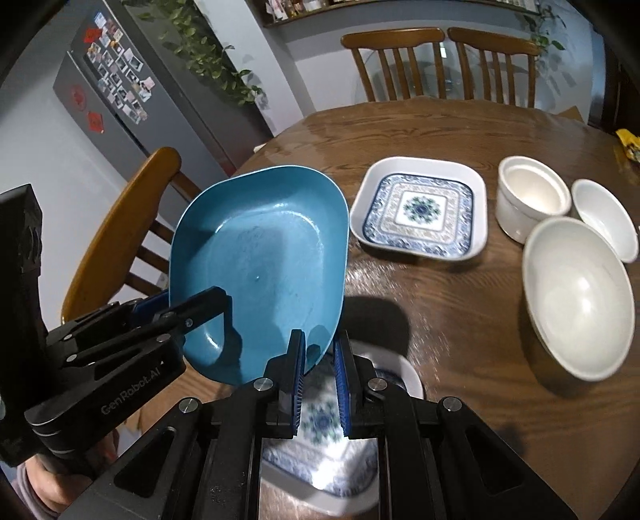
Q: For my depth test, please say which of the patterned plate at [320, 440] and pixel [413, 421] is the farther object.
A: The patterned plate at [320, 440].
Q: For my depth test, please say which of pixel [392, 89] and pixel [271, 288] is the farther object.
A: Pixel [392, 89].
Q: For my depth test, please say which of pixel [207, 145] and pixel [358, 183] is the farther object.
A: Pixel [207, 145].
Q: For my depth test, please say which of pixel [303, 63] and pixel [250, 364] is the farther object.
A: Pixel [303, 63].
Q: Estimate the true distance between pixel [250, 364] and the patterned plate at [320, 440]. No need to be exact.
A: About 10 cm.
